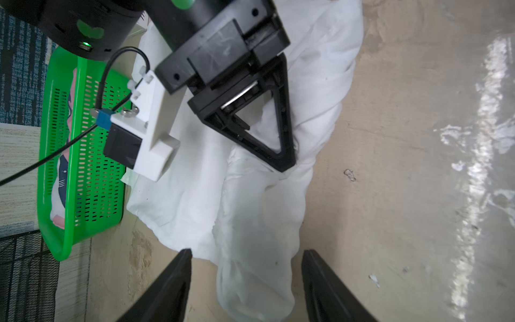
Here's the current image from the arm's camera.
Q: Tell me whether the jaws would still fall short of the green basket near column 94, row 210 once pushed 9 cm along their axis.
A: yes
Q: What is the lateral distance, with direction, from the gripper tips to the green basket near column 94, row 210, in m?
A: 0.287 left
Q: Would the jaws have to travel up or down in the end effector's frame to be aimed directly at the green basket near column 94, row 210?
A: down
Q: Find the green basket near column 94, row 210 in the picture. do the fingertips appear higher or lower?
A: lower
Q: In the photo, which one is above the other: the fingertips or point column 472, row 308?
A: the fingertips
